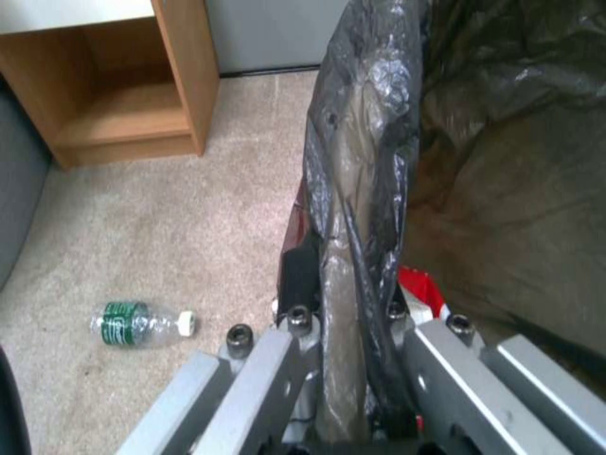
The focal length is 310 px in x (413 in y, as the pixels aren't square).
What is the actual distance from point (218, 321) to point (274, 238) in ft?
0.620

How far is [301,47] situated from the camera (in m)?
1.048

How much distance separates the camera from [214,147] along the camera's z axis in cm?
90.3

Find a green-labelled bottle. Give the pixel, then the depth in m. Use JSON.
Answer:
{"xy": [135, 323], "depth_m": 0.580}

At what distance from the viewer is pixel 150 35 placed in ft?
3.265

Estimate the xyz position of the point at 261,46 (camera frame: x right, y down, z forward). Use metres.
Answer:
(-0.143, -0.472, 1.043)

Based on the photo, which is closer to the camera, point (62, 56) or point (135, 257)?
point (135, 257)

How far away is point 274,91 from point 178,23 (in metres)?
0.359

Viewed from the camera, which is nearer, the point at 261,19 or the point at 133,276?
the point at 133,276

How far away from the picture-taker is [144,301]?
0.646 m

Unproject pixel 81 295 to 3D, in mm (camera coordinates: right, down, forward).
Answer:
(-475, 101, 655)

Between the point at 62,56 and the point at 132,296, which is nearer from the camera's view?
the point at 132,296

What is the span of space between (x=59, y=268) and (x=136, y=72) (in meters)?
0.561

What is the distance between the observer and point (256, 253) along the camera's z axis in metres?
0.700

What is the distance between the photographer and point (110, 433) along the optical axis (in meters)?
0.514

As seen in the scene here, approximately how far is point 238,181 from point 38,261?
0.479 metres

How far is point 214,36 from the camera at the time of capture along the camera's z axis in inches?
39.89

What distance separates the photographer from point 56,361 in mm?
579
